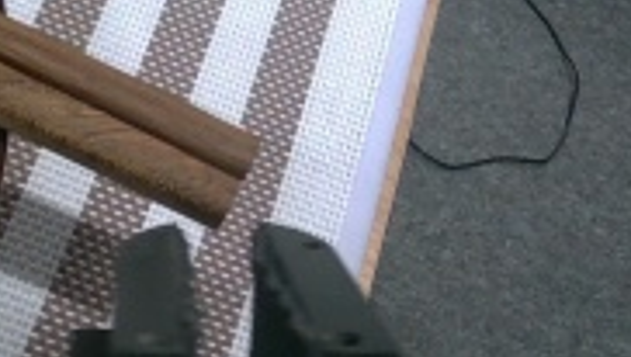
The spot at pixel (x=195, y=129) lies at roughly eighty-eight millimetres from the camera.
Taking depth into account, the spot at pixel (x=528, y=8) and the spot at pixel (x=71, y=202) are one thousand ninety millimetres apart.
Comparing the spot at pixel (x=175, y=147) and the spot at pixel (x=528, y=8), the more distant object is the spot at pixel (x=528, y=8).
